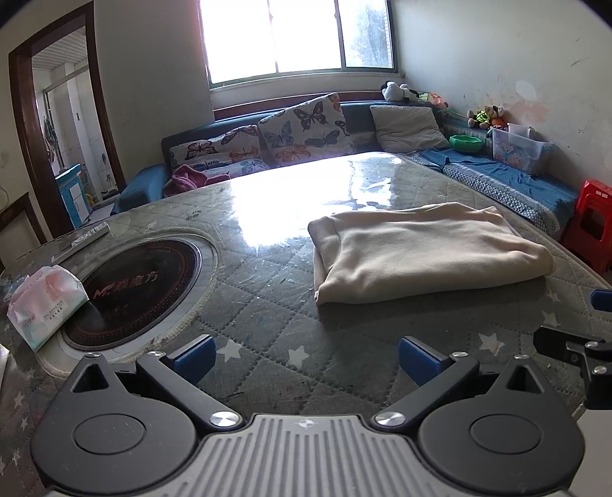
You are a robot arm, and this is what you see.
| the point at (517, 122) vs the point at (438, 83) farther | point at (438, 83) |
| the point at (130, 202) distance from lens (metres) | 1.1 |
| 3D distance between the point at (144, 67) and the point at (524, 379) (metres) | 2.3 |
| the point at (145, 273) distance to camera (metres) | 0.4 |
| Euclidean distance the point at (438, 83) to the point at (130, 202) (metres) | 2.8 |
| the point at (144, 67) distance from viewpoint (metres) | 1.4 |
